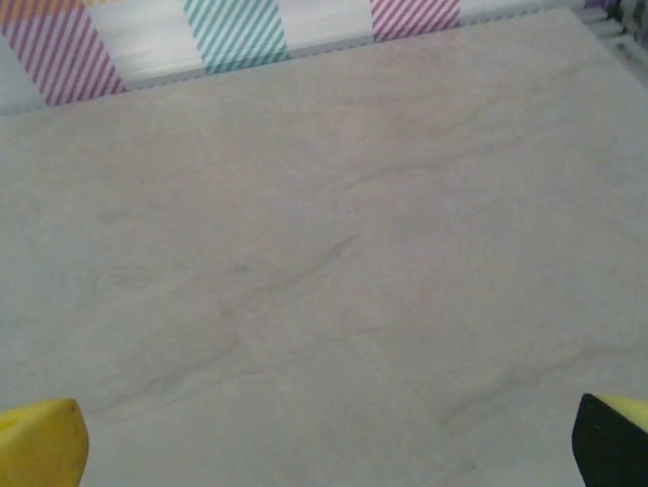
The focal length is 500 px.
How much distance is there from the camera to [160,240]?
347 millimetres

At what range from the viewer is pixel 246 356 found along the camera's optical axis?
27.6cm

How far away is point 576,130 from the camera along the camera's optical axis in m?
0.354

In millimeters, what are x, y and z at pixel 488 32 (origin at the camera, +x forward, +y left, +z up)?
(461, -155, 199)

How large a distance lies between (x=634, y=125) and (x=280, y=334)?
11.33 inches

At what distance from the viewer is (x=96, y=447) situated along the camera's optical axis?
0.254 m

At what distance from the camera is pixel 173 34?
1.566ft

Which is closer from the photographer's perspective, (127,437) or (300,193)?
(127,437)

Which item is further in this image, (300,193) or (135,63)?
(135,63)

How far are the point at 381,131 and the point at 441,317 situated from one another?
0.566 ft

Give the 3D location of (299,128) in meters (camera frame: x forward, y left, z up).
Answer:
(0.408, 0.020, 0.095)

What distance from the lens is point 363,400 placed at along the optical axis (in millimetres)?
249

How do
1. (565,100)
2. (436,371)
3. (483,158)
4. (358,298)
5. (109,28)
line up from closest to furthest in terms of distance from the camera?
(436,371) < (358,298) < (483,158) < (565,100) < (109,28)

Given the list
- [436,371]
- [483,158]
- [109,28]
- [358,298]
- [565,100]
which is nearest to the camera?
[436,371]

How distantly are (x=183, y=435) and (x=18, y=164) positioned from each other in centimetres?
32.4

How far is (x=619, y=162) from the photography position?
0.328 m

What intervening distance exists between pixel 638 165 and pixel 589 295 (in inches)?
4.56

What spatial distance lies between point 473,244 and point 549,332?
0.069 meters

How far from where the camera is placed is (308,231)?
0.330 metres

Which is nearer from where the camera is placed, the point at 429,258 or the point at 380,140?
the point at 429,258

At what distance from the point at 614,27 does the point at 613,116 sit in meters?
0.163

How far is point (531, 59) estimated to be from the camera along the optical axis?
0.420m

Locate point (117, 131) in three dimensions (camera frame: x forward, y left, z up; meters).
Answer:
(0.448, 0.188, 0.102)
